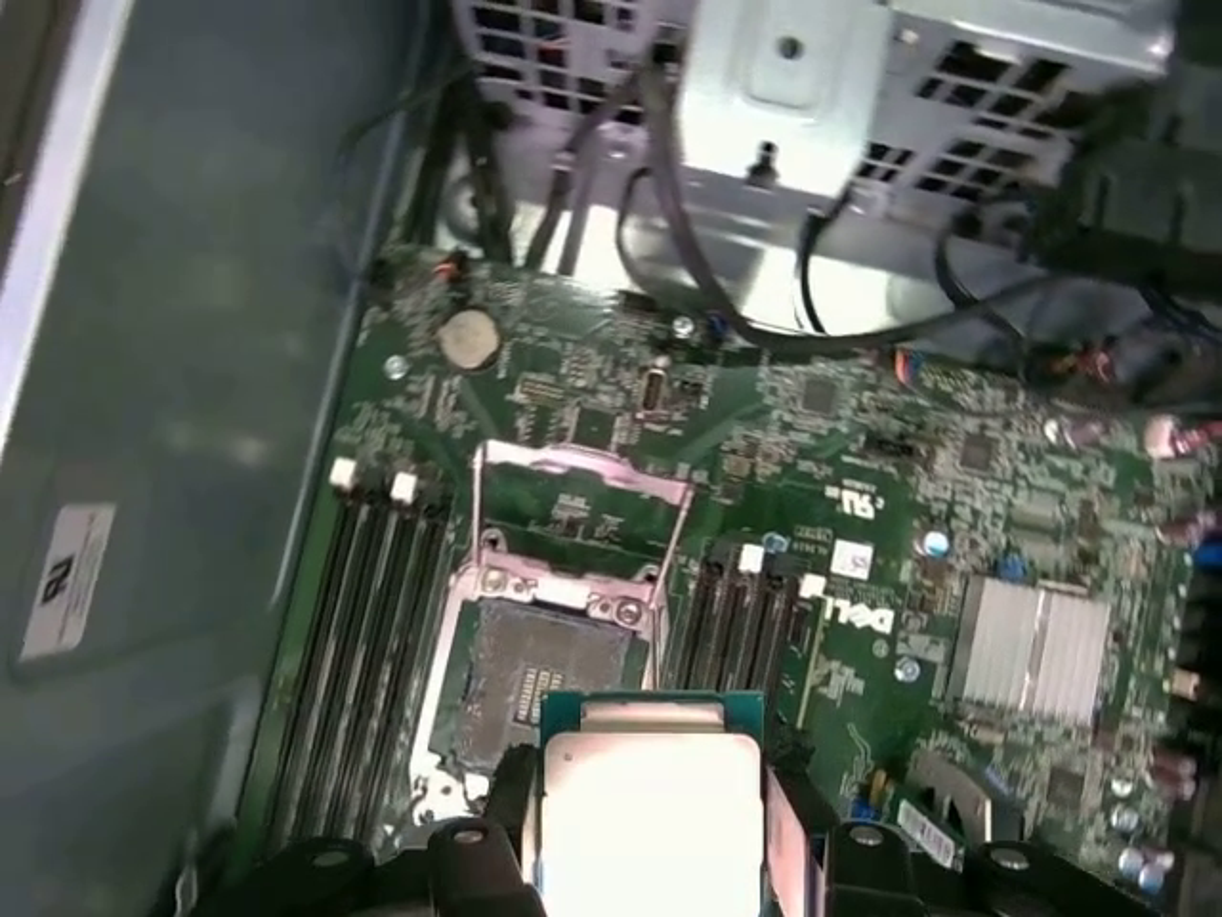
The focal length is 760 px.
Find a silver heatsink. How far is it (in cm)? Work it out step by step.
Position in the image: (1033, 640)
Opposite edges: (958, 635), (1102, 664)
Size in the image = √((1102 - 958)² + (664 - 635)²) = 147 px
Real size ≈ 4.8 cm
Depth = focal length · real size / size in the image = 760 · 4.8 / 147 = 24.8 cm
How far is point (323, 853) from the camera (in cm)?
10.2
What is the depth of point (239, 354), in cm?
19.5
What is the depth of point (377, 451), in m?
0.264
